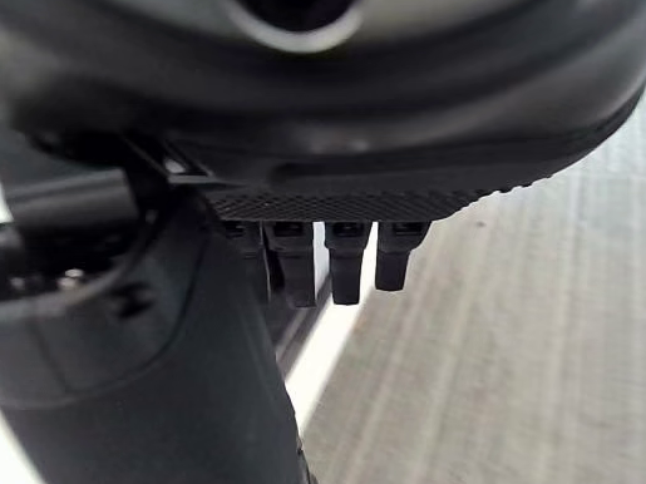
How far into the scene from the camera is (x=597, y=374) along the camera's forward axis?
533 mm

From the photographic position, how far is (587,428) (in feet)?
1.634

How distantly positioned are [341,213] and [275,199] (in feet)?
0.053

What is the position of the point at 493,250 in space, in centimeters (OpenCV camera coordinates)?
(33.0, 1.6, 70.9)

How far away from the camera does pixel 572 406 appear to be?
518 mm

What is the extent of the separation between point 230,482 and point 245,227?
79 mm

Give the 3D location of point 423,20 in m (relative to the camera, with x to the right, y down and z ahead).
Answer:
(0.012, -0.027, 0.046)

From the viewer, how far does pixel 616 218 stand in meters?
0.670

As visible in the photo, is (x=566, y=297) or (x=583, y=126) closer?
(x=583, y=126)

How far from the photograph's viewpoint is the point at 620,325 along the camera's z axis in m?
0.563

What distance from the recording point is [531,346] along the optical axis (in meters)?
0.584

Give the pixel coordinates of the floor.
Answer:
[536,378]

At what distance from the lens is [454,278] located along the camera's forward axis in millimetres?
697

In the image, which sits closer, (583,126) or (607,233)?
(583,126)

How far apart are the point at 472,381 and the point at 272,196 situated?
608 millimetres

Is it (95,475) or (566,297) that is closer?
(95,475)

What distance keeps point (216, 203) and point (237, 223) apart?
0.130 feet

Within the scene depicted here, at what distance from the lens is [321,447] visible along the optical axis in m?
0.593
